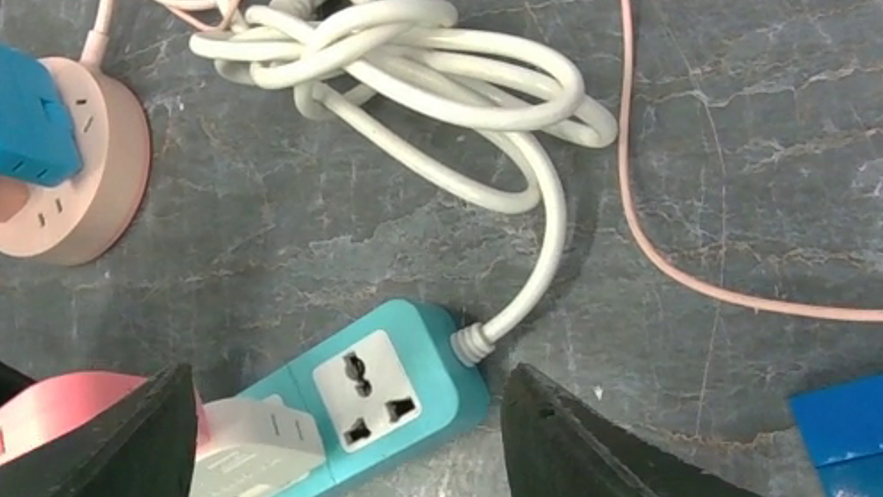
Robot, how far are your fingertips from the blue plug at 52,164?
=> 23.8 centimetres from the fingertips.
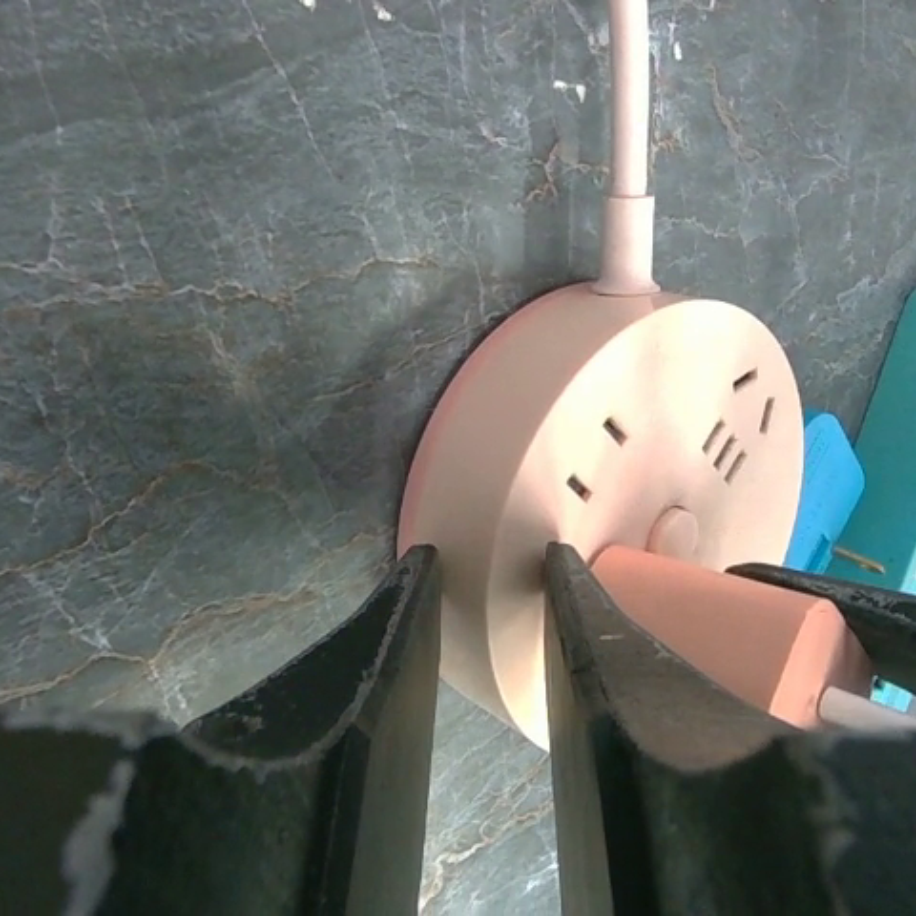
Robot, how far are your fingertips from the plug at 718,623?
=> 4.1 centimetres from the fingertips.
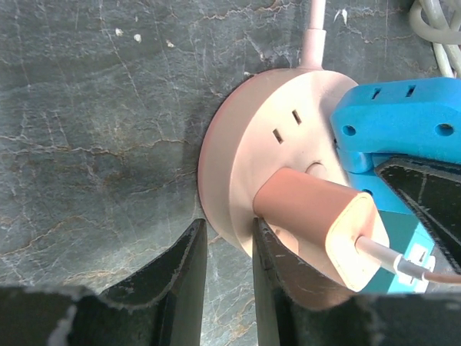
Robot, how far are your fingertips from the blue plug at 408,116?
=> 8.5 centimetres from the fingertips.
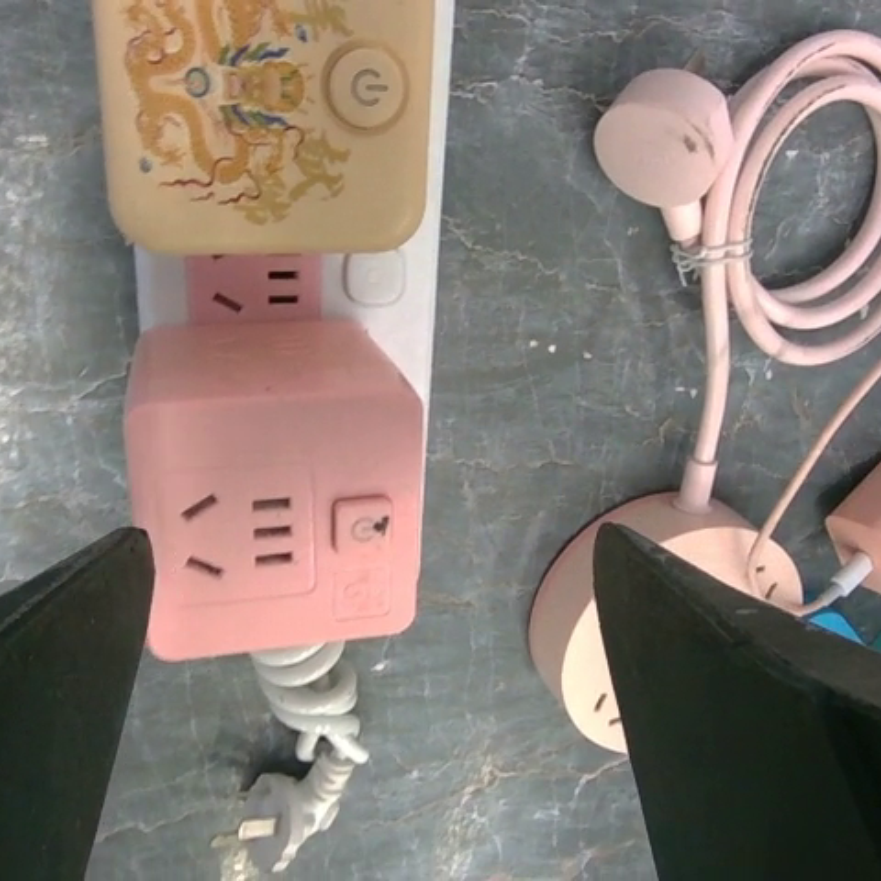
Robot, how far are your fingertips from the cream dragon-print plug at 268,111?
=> 7.8 centimetres from the fingertips.
